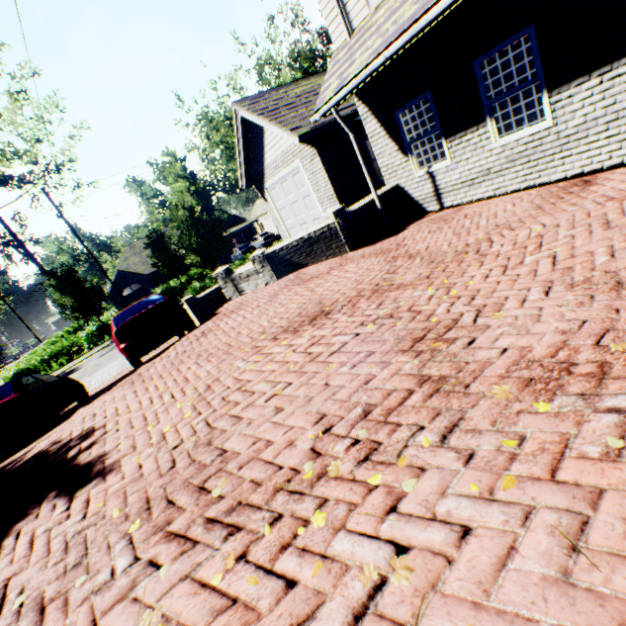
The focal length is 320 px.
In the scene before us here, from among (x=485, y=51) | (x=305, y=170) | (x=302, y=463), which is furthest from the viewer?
(x=305, y=170)

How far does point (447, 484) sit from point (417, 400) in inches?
29.7

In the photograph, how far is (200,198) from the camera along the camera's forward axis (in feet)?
234

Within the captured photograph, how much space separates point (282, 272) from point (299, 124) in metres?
5.39

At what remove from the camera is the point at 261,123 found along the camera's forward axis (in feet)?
36.0

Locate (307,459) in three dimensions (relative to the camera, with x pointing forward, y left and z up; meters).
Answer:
(2.45, 0.05, -1.14)

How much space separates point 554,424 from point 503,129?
6879 millimetres

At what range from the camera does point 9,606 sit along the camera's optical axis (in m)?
2.44

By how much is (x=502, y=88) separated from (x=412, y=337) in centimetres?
602

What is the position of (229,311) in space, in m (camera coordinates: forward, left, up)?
(8.08, 2.13, 0.04)

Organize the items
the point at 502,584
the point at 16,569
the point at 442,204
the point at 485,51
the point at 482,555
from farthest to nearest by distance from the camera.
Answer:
the point at 442,204 > the point at 485,51 > the point at 16,569 > the point at 482,555 > the point at 502,584

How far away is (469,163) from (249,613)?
8202 mm

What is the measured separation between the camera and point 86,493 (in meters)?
3.39

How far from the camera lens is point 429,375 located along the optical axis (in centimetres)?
273

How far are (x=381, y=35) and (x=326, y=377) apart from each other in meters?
6.70

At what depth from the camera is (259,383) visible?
3825 mm

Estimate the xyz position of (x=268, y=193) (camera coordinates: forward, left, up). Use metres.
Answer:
(14.37, 2.03, 5.42)

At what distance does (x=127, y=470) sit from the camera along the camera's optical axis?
11.3 ft

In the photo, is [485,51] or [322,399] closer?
[322,399]

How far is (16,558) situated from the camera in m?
2.96

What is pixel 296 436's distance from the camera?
2.73 metres

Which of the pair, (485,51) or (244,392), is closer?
(244,392)
